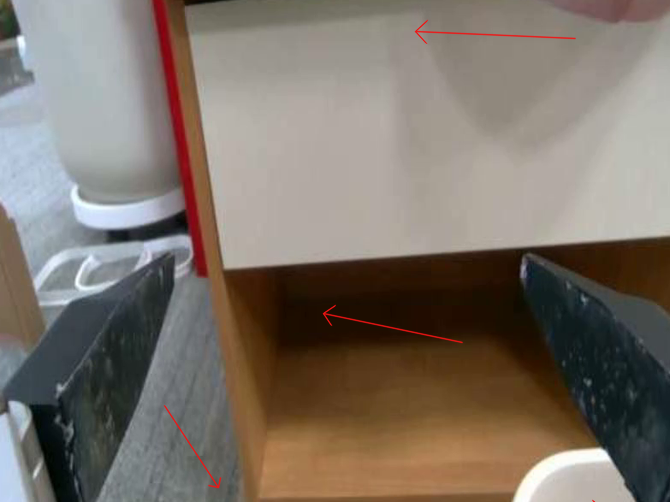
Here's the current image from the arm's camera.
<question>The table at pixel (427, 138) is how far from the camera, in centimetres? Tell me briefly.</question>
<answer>Roughly 29.2 cm from the viewpoint.</answer>
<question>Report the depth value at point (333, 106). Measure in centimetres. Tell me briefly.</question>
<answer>28.3 cm.</answer>
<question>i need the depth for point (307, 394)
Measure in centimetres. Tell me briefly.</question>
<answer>Maybe 52.3 cm.</answer>
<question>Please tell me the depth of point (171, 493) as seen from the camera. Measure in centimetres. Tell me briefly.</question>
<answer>Somewhere near 51.4 cm.</answer>
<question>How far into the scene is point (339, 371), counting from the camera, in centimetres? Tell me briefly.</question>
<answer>Roughly 55.1 cm.</answer>
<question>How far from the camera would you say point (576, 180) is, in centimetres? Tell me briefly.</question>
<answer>30.5 cm, roughly.</answer>
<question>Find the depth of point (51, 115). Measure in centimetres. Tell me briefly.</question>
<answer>Approximately 87.6 cm.</answer>
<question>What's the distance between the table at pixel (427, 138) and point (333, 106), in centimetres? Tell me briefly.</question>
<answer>Straight line: 6.7 cm.</answer>
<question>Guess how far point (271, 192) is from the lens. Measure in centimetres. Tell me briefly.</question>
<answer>Close to 30.4 cm.</answer>
